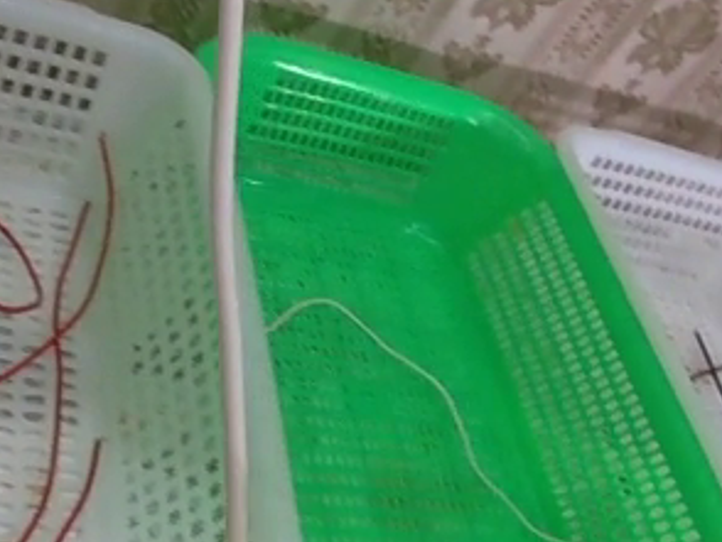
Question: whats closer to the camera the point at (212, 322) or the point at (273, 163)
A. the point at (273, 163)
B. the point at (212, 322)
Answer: B. the point at (212, 322)

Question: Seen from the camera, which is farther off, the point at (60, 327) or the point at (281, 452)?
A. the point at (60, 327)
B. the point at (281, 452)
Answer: A. the point at (60, 327)

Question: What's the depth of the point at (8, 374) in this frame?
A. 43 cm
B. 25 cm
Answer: A. 43 cm

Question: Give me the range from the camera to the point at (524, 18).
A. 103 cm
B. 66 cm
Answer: B. 66 cm

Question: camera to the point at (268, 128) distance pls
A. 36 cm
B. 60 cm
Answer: B. 60 cm

